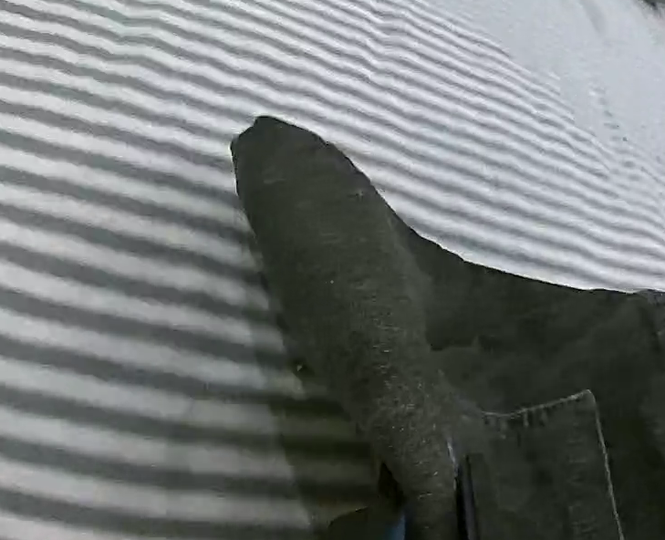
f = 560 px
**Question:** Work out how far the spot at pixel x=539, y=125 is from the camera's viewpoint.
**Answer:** 41 cm

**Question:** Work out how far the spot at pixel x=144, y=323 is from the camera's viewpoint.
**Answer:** 21 cm

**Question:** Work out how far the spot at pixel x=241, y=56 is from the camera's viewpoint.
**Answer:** 30 cm

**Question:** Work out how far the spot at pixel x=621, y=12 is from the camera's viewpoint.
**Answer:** 78 cm

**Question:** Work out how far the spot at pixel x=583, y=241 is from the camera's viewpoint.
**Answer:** 36 cm

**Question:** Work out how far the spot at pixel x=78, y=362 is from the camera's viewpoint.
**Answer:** 19 cm

